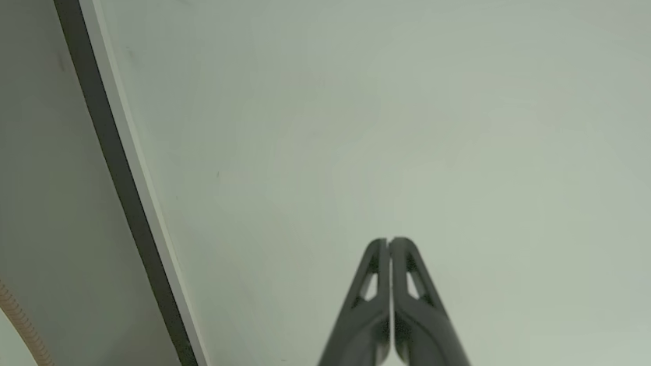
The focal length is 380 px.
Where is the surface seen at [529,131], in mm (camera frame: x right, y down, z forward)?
(339, -88, 599)

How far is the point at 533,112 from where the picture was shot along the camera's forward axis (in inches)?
23.11

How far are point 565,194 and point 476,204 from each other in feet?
0.522

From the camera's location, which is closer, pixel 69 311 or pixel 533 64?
pixel 533 64

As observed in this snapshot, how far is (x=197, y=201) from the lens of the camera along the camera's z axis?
748 millimetres

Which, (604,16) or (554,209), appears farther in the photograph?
(554,209)

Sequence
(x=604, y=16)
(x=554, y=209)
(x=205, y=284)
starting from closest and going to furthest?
(x=604, y=16), (x=554, y=209), (x=205, y=284)

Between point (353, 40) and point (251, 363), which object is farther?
point (251, 363)

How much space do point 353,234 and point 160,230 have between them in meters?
0.373

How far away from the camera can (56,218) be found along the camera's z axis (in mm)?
632

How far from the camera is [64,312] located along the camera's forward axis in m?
0.636

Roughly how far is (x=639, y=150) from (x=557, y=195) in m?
0.151

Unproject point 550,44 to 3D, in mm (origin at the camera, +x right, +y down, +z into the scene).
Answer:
(338, -210, 546)

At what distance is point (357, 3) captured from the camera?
573 mm

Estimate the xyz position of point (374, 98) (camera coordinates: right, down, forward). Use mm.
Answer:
(80, -135, 622)

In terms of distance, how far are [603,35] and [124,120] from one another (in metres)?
0.770

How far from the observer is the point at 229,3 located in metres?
0.603

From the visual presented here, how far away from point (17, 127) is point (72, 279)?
0.246m

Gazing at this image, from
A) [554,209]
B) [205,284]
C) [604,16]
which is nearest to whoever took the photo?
[604,16]

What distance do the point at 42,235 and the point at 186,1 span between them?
40.4 cm

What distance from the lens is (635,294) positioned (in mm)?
678

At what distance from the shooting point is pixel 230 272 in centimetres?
80.7

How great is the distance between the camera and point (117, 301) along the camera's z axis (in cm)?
75.2
